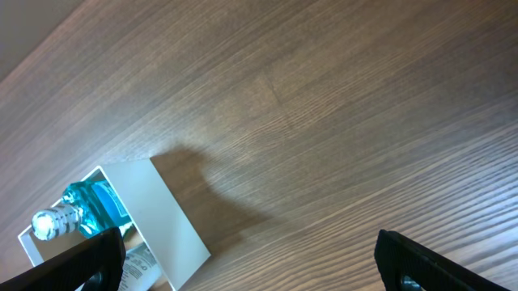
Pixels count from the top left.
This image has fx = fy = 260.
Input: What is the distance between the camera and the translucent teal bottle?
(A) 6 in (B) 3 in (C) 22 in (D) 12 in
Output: D
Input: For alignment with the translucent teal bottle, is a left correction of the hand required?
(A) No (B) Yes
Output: B
